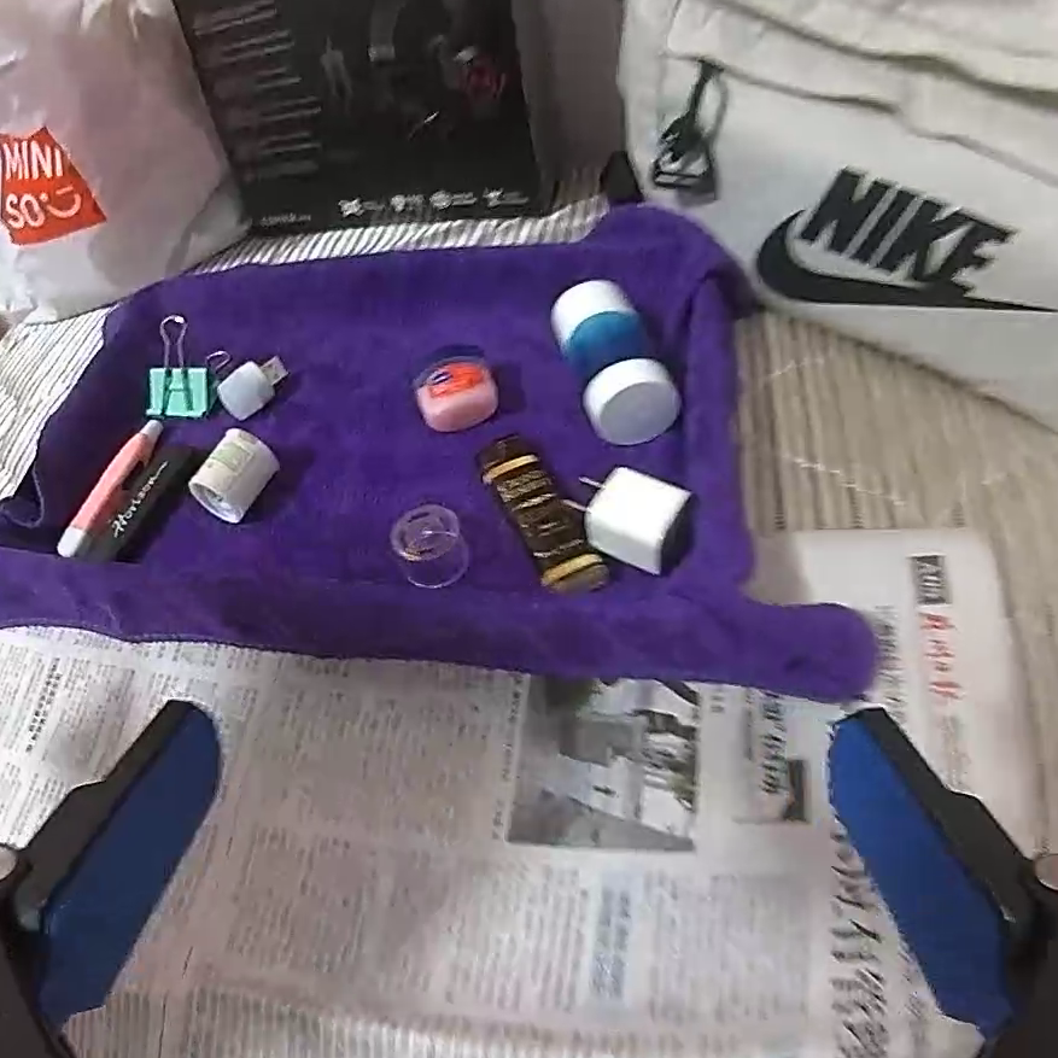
Prompt: To approach the purple towel @ column 332, row 608, should a gripper at the image's centre head left or right in the picture?
Response: Left

Prompt: If pixel rows were numbered from the bottom of the photo upward, which of the brown-gold bar or the blue-white cylinder @ column 615, row 360 would sit on a higher-numbered row?
Response: The blue-white cylinder

Prompt: If you cut the photo in half but wanted to keep the part of the purple towel @ column 332, row 608, which half would you throw away, left or right?
Response: Right

